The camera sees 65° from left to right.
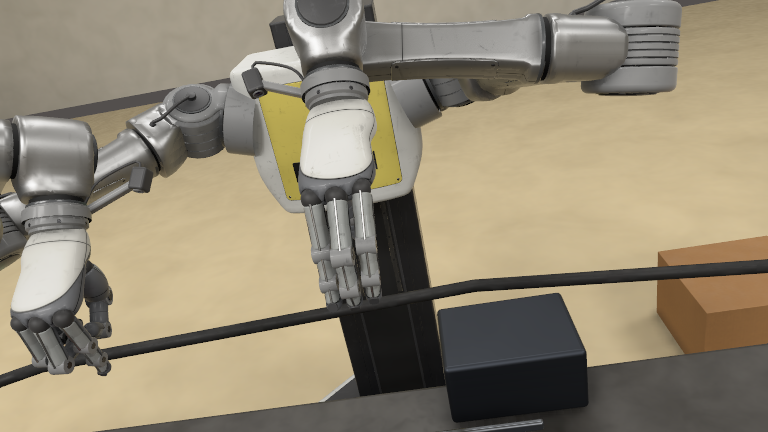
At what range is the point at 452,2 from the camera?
703.5 centimetres

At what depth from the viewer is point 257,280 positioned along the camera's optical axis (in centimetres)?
282.3

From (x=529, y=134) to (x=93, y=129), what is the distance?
4676mm

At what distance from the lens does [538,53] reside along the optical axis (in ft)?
2.031

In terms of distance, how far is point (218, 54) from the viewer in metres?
7.339

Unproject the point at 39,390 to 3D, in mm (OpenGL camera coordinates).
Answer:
(-1358, -688, -2362)

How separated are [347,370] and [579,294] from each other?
0.921 meters

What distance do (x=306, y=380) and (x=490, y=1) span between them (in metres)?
5.994

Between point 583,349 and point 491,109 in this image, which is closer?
point 583,349

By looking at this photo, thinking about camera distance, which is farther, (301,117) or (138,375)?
(138,375)

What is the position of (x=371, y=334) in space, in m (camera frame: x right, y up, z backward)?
(-0.031, -0.290, -1.467)

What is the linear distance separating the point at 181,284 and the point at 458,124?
89.52 inches

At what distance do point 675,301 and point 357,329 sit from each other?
1091mm

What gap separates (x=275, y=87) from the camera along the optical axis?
1.946ft

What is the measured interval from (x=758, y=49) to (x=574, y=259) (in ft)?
10.728

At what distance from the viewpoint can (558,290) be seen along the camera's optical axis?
7.630 ft

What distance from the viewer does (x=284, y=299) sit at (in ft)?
8.629

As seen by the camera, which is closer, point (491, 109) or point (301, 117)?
point (301, 117)

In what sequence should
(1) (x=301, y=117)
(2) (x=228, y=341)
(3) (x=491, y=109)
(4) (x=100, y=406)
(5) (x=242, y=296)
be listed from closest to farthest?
(1) (x=301, y=117) < (4) (x=100, y=406) < (2) (x=228, y=341) < (5) (x=242, y=296) < (3) (x=491, y=109)

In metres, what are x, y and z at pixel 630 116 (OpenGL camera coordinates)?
(1.572, 0.635, -3.821)

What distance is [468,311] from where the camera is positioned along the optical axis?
0.759 meters

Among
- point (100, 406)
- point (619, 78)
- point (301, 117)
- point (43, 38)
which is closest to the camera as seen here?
point (619, 78)

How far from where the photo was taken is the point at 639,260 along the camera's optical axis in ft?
7.890
